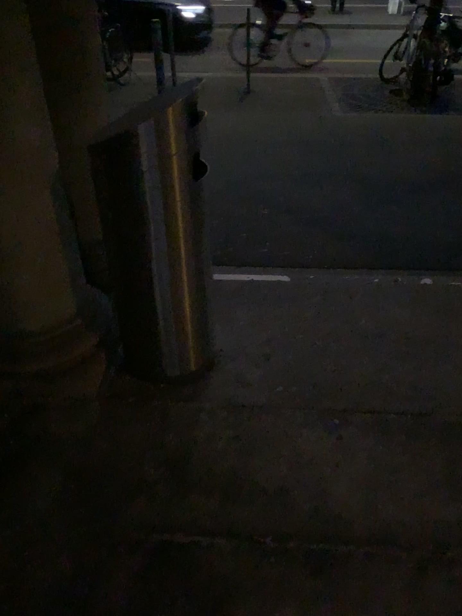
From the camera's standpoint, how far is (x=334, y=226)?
345cm

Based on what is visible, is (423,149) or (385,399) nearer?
(385,399)

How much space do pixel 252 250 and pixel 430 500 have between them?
76.1 inches

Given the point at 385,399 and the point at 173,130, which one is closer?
the point at 173,130

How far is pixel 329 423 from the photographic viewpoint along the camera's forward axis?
179cm

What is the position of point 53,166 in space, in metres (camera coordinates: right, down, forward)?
(-0.57, -0.44, 1.64)

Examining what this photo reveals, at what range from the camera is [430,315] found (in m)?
2.31

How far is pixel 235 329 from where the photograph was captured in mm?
2248

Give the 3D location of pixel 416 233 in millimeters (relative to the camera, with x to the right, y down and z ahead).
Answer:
(1225, -447, 3350)

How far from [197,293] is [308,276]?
960mm

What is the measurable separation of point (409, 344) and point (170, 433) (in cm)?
106

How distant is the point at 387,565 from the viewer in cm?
138

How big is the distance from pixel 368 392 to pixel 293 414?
0.31 meters

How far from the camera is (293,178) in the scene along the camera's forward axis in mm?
4195

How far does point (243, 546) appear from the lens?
1.43 m

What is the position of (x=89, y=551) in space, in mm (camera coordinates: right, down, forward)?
(-393, 696, 1421)

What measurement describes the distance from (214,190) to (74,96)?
1970mm

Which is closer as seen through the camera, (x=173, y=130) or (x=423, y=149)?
(x=173, y=130)

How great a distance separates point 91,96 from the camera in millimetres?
2092

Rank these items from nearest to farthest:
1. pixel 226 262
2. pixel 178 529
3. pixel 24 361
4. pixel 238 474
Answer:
pixel 178 529, pixel 238 474, pixel 24 361, pixel 226 262

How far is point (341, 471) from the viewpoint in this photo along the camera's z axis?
1.63 m

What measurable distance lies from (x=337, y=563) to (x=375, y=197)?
119 inches

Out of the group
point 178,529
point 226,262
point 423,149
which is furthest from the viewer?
point 423,149
